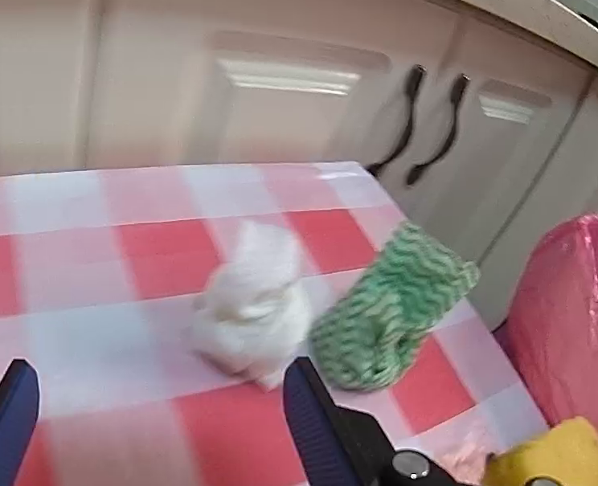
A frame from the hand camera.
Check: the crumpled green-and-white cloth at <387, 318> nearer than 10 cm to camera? No
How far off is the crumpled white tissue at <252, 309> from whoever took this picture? Approximately 19.7 cm
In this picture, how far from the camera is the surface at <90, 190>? Approximately 27.9 cm
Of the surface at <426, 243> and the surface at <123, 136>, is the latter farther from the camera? Yes
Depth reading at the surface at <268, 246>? Approximately 19.6 cm
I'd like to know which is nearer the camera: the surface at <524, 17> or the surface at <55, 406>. The surface at <55, 406>
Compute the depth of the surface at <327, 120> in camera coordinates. Approximately 39.1 cm
